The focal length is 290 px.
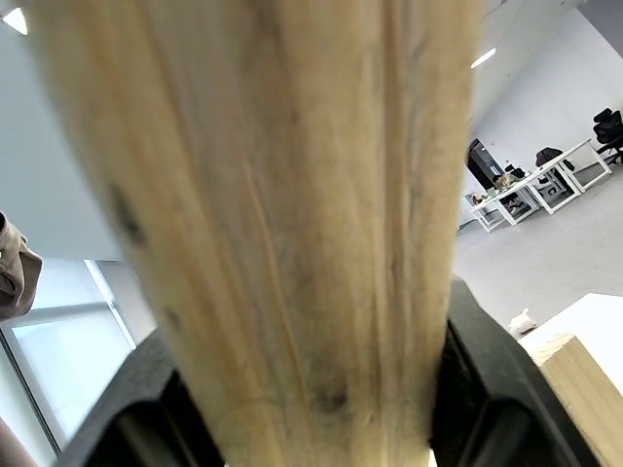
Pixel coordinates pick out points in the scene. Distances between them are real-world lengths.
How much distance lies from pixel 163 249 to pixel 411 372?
0.059 metres

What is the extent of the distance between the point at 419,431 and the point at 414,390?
1.1 centimetres

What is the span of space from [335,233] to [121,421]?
6.7 centimetres

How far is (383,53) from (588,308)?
851 millimetres

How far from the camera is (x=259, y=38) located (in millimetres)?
51

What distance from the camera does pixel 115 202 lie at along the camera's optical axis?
0.060 m

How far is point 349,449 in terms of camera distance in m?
0.067

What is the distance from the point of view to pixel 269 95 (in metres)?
0.053

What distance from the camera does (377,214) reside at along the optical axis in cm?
6.4

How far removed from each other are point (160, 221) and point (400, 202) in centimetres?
5.1

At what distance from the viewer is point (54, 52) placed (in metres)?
0.052

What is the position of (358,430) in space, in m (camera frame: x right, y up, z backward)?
(0.009, -0.039, -0.065)

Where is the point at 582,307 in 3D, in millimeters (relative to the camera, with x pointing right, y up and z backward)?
(598, -132, -669)

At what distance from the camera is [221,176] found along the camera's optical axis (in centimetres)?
5.8

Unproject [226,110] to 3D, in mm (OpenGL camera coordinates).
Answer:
(-17, 25, -54)

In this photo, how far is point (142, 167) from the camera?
0.185ft

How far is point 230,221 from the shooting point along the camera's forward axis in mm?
62

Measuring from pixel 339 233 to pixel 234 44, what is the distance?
1.59 inches
